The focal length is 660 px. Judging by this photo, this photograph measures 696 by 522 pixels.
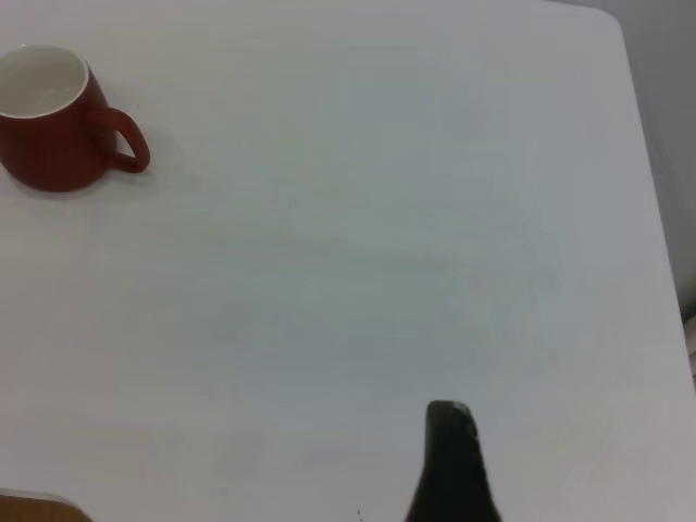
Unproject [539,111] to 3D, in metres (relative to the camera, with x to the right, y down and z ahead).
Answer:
(0.192, -0.151, 0.646)

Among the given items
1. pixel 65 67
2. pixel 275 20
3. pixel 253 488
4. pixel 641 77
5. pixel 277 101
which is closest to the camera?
pixel 253 488

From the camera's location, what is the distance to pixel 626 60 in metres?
0.692

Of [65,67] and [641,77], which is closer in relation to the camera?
[65,67]

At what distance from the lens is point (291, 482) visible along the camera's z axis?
450 millimetres

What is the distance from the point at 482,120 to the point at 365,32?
0.157 m

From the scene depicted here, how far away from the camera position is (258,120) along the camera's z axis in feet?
2.011

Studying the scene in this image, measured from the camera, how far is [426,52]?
26.59 inches

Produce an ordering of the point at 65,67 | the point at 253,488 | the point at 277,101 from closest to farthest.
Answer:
the point at 253,488, the point at 65,67, the point at 277,101

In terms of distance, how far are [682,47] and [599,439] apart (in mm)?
464

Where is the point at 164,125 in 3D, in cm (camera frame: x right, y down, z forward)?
(-16.0, -12.8, 60.0)

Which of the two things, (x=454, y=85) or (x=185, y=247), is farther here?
(x=454, y=85)

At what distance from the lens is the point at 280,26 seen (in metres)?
0.678

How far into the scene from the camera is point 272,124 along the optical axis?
61.1 cm

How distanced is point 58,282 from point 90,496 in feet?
0.549

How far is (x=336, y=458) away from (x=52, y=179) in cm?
31.5

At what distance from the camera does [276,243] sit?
54.6cm

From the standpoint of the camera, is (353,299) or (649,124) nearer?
(353,299)

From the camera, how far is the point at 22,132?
485mm

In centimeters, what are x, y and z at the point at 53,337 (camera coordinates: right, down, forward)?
(-21.2, 5.2, 49.0)

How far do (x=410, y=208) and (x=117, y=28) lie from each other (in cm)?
34.5

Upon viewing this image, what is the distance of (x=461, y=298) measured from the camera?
533 mm

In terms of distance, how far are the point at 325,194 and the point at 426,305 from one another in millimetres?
134
